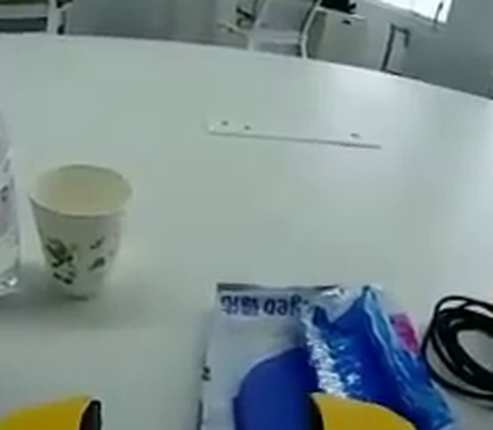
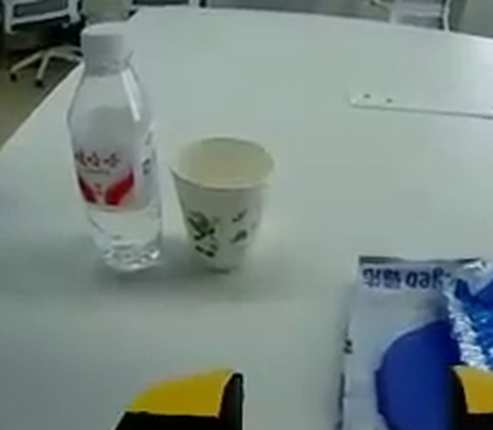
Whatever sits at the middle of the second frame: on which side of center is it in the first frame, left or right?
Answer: Left
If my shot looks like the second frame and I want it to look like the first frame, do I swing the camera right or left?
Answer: Right
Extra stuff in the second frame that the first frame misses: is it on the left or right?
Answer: Left
